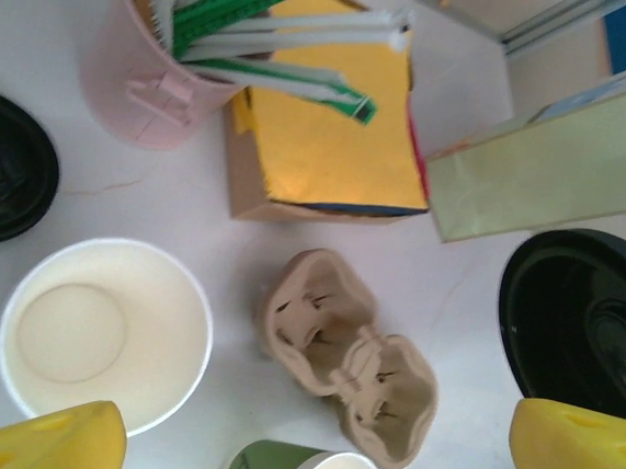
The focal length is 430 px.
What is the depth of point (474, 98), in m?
0.655
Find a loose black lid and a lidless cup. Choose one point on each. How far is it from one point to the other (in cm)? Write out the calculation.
Loose black lid: at (2, 164), depth ≈ 25.5 cm
Lidless cup: at (100, 329), depth ≈ 28.0 cm
Gap across the image ≈ 11.2 cm
Depth gap = 28.0 − 25.5 = 2.5 cm
Straight-line distance = √(gap across the image² + depth gap²) = √(11.2² + 2.5²) = 11.5 cm
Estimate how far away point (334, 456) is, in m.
0.273
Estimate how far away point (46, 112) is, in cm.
29.3
